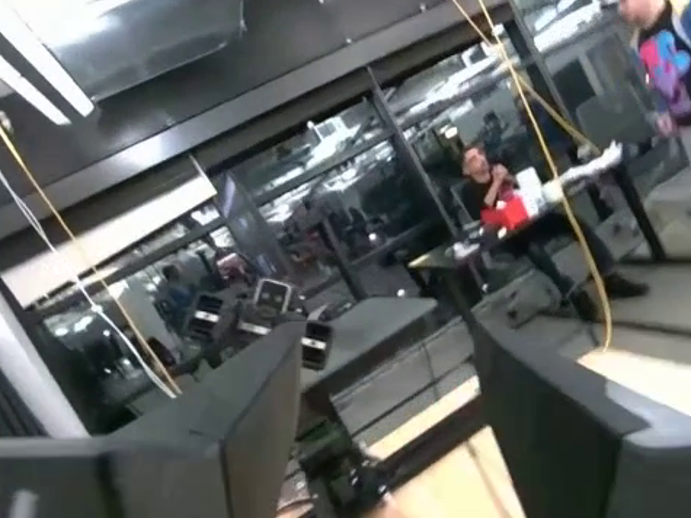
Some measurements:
Input: Checking: how far is the spot at pixel (58, 85) from my camera right now?
Output: Roughly 2.03 meters
Input: How much is the distance from the spot at pixel (458, 299) to the spot at pixel (435, 159)?
Output: Roughly 1.70 meters
Input: From this vantage point, how far off is the spot at pixel (188, 108)?
Output: Roughly 3.49 meters
Input: What's the z-distance of the spot at pixel (101, 22) from the camera?
Output: Roughly 2.54 meters
Input: Please give distance of the spot at pixel (101, 22) from the spot at pixel (188, 108).
Output: Roughly 0.98 meters
Input: Which one is less deep in the scene, the spot at pixel (435, 159) or the spot at pixel (458, 299)?
Output: The spot at pixel (458, 299)
